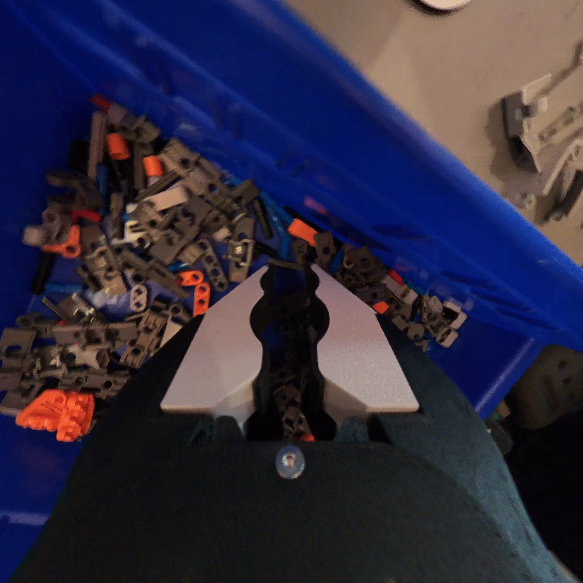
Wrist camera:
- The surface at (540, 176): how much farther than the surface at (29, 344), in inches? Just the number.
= 1.0
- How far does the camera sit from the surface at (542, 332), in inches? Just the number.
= 5.2
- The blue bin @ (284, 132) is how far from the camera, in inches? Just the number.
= 2.6
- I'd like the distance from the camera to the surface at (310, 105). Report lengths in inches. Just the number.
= 2.0
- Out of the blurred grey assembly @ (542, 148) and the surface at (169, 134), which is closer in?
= surface at (169, 134)
